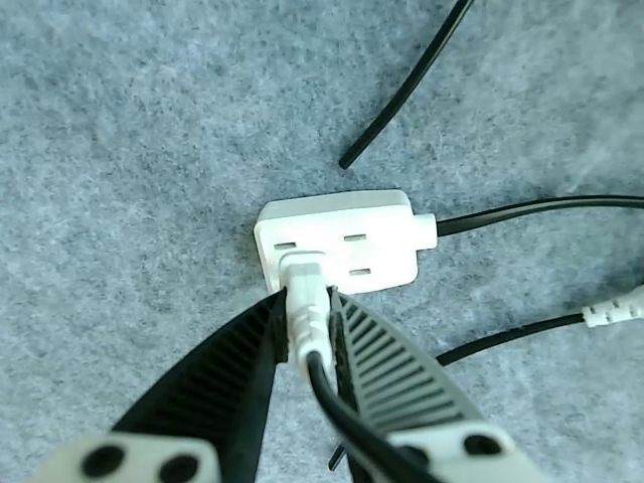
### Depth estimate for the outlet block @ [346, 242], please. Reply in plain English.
The range from the camera to the outlet block @ [346, 242] is 0.139 metres.

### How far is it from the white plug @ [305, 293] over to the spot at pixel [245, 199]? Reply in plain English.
Between the white plug @ [305, 293] and the spot at pixel [245, 199], the distance is 0.046 metres.

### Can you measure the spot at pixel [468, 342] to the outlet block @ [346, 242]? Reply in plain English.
In the real scene, the spot at pixel [468, 342] and the outlet block @ [346, 242] are separated by 0.072 metres, point to point.

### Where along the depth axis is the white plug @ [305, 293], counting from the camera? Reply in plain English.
Looking through the camera, the white plug @ [305, 293] is about 0.125 metres away.

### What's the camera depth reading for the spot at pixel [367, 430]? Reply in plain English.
By my estimate, the spot at pixel [367, 430] is 0.077 metres from the camera.

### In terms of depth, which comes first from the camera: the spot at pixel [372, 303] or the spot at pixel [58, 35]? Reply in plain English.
When the spot at pixel [372, 303] and the spot at pixel [58, 35] are compared by distance to the camera, the closer is the spot at pixel [58, 35].

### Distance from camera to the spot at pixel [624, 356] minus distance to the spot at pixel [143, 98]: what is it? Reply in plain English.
Compared with the spot at pixel [143, 98], the spot at pixel [624, 356] is farther from the lens by 0.032 metres.

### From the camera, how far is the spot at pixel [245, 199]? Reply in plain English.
In this image, the depth of the spot at pixel [245, 199] is roughly 0.154 metres.

